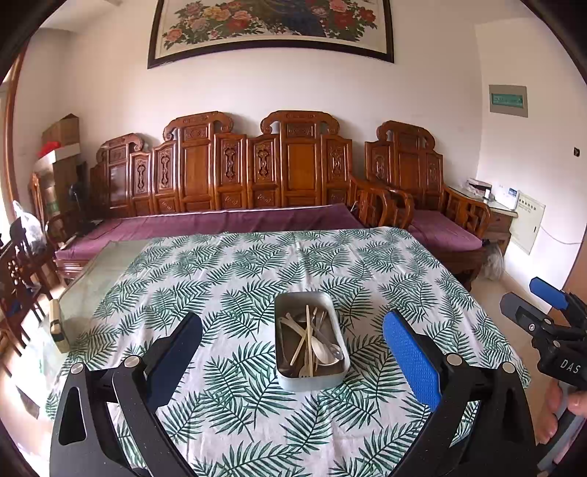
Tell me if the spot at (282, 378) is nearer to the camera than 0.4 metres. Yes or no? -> Yes.
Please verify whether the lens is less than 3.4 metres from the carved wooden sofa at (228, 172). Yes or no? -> Yes.
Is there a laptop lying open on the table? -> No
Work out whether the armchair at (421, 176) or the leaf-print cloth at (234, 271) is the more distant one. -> The armchair.
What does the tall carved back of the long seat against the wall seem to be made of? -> Wood
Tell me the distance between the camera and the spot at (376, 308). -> About 0.51 metres.
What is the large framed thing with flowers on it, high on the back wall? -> A floral picture
